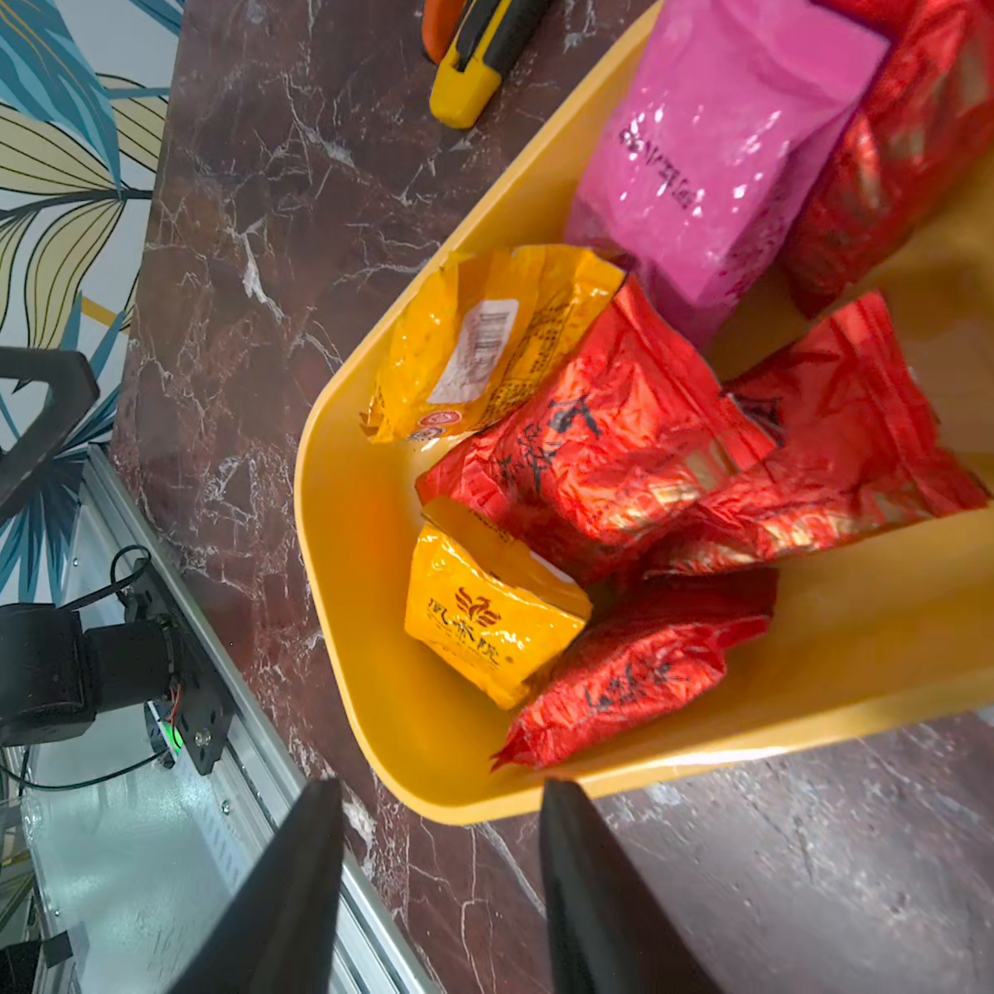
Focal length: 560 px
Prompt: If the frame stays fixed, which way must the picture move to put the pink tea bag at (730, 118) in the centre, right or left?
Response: left

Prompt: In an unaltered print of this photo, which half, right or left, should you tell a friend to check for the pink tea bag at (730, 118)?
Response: right

